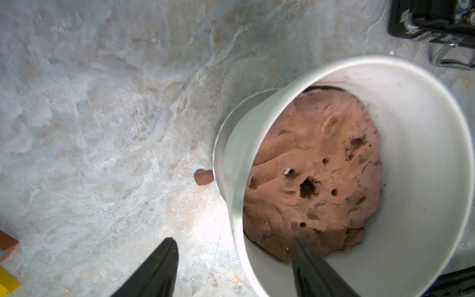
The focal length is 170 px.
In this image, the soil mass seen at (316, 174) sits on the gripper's right.
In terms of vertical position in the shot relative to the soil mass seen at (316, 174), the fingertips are further down.
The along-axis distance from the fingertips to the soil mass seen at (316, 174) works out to 0.086 m.
